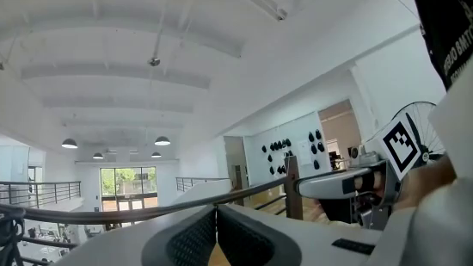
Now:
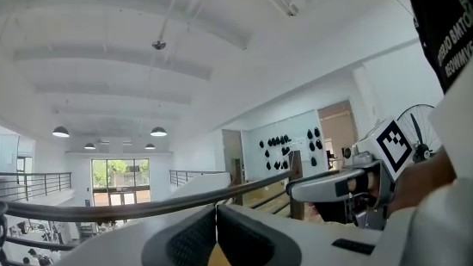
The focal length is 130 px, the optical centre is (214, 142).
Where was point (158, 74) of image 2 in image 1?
[159, 86]
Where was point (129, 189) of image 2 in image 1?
[137, 197]
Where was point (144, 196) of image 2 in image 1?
[151, 203]
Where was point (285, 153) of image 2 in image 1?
[287, 157]
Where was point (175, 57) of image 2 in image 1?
[173, 69]
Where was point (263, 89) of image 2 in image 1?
[258, 95]
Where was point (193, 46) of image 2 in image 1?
[189, 58]
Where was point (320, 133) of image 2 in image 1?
[321, 135]
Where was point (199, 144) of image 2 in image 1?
[203, 151]
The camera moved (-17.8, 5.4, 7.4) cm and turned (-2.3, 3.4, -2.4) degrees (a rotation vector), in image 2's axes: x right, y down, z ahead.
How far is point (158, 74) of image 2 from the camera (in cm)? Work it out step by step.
Match in image 1: (159, 86)
Lens distortion: too large to triangulate
Estimated depth ~ 316.0 cm
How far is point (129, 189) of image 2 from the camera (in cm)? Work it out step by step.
Match in image 1: (137, 197)
Lens distortion: too large to triangulate
Estimated depth ~ 550.4 cm
